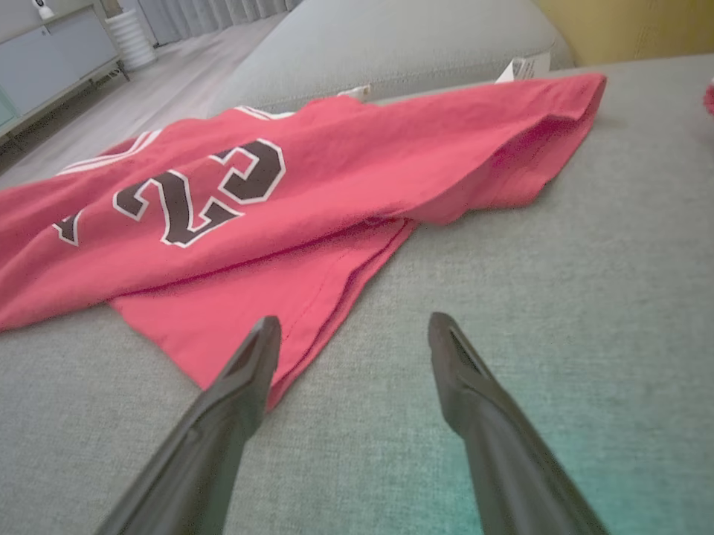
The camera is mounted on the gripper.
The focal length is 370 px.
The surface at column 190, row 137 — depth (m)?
approx. 0.339 metres
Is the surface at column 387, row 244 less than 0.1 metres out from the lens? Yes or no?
no
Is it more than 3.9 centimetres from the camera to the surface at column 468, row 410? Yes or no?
yes
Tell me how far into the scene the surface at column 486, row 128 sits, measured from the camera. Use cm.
approx. 23.2 centimetres
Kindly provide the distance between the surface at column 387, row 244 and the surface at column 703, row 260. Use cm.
approx. 12.8 centimetres
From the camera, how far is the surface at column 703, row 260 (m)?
approx. 0.143 metres
